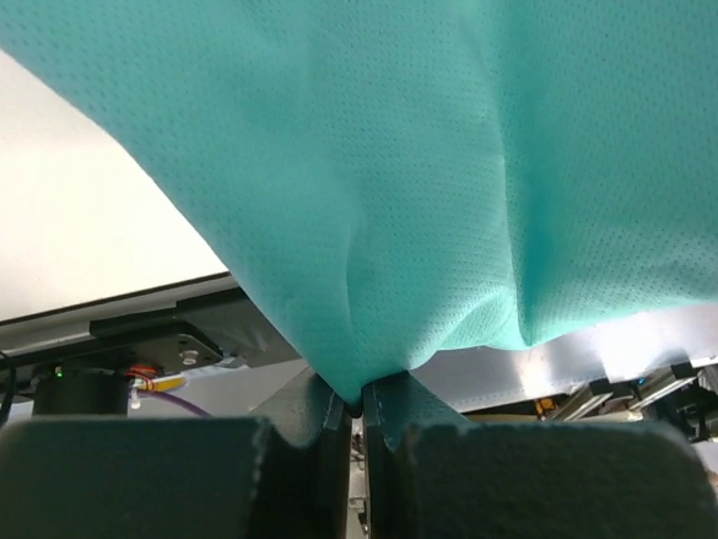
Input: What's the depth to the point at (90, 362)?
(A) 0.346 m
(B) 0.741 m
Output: (A) 0.346 m
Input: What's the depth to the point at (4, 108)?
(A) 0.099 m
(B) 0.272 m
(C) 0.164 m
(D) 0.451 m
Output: (C) 0.164 m
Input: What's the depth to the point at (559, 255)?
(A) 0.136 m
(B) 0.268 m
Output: (A) 0.136 m
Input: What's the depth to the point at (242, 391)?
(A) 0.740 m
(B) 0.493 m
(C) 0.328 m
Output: (B) 0.493 m
